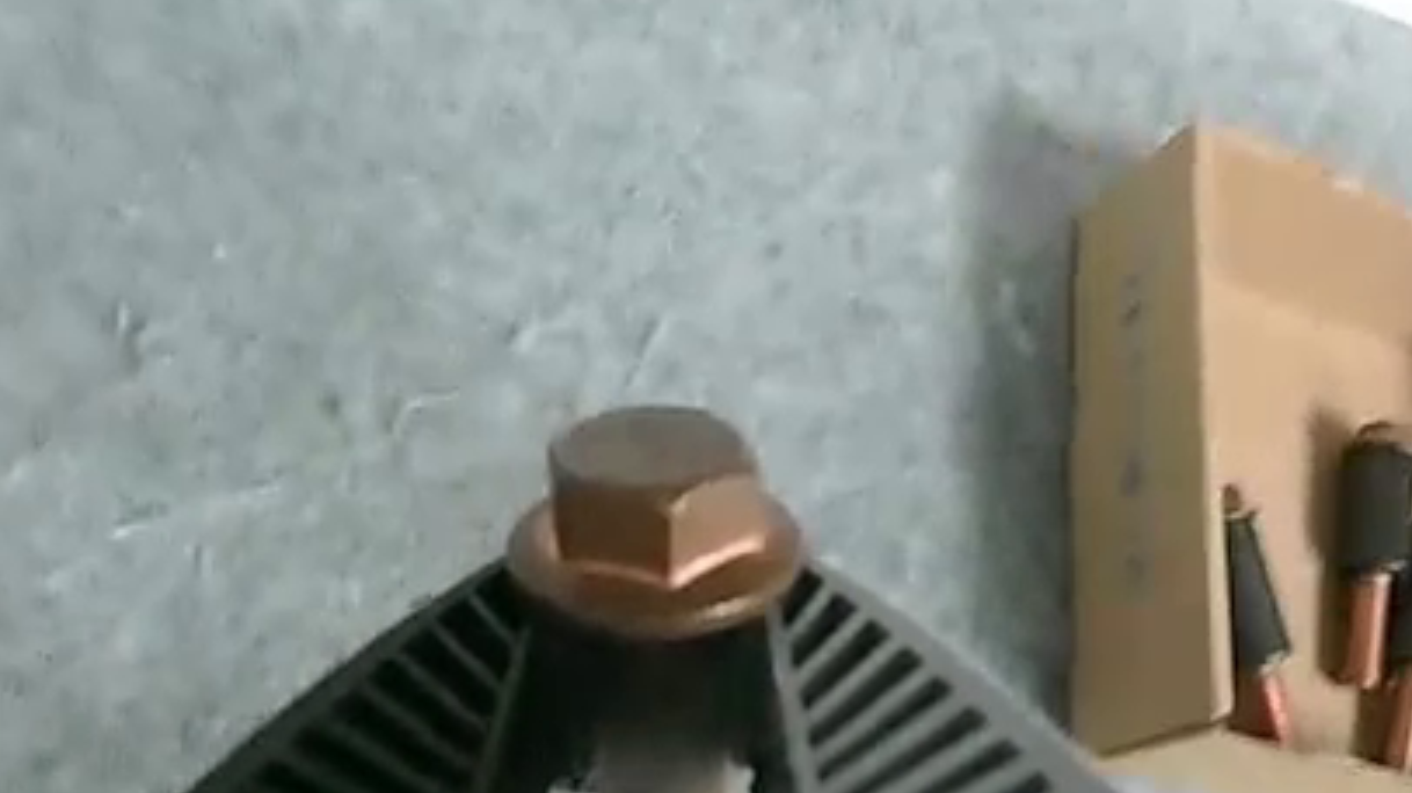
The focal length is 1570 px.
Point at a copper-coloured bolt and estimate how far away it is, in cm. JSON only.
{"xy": [659, 526], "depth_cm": 11.4}
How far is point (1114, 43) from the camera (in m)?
0.470
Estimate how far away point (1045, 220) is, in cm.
42.9
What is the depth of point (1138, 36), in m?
0.476
